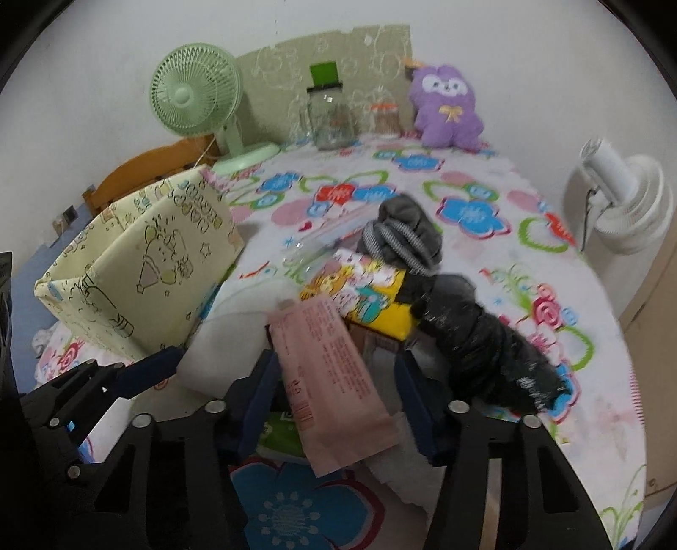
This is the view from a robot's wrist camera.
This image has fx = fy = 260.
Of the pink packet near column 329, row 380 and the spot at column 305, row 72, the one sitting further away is the spot at column 305, row 72.
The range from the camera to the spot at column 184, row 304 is 0.18 m.
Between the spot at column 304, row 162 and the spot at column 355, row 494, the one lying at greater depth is the spot at column 304, row 162.
